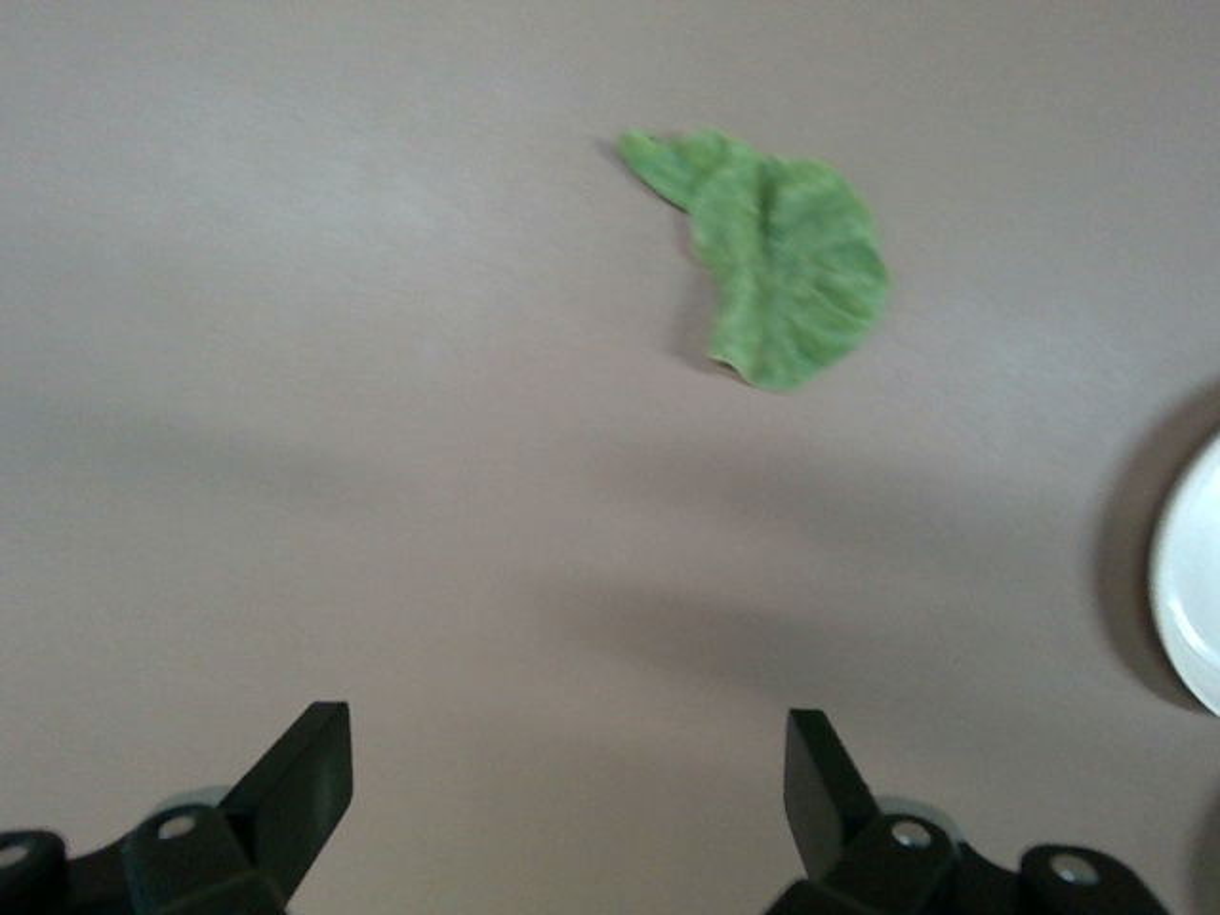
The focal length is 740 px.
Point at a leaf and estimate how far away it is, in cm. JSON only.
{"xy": [782, 227], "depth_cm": 35.0}
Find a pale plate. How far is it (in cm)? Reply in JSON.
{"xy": [1184, 576], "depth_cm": 38.3}
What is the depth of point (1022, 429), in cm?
37.8
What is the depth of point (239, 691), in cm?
39.1
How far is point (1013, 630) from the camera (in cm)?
39.7
